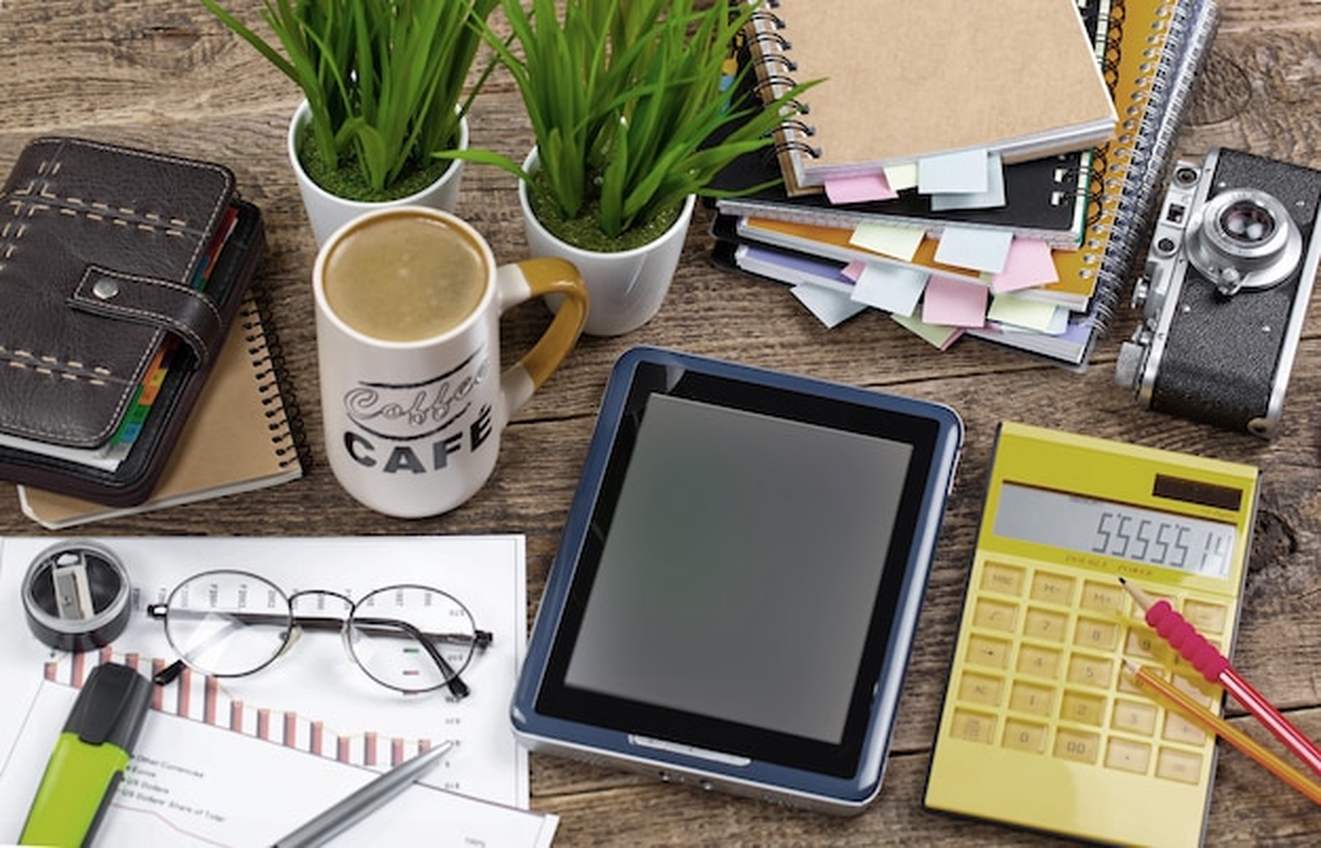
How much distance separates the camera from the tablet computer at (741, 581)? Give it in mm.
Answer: 1181 millimeters
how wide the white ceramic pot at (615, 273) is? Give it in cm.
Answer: 7.4 centimeters
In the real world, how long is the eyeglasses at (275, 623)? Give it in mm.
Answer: 145 millimeters
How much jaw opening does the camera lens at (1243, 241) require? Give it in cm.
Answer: 5.0 centimeters
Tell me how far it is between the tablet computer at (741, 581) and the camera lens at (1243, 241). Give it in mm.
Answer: 271 millimeters
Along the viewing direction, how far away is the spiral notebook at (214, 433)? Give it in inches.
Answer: 47.9 inches
